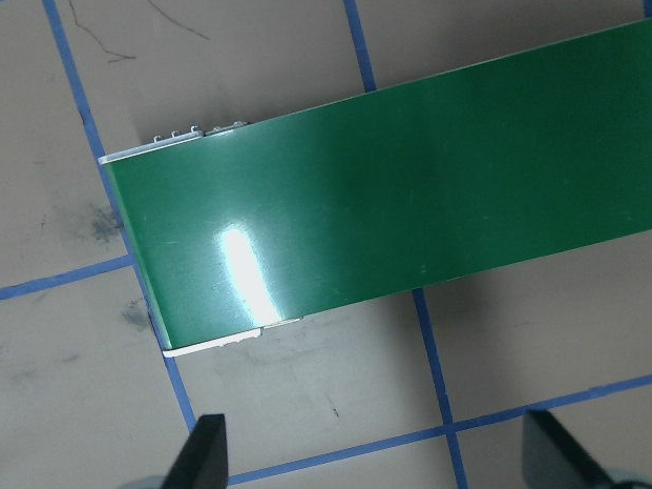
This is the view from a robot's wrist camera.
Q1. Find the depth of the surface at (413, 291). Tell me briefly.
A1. Around 0.449 m.

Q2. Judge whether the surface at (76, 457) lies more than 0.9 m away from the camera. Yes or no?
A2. No

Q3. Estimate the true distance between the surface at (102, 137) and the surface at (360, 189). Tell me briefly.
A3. roughly 0.236 m

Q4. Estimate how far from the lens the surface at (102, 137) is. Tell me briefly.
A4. Around 0.428 m.

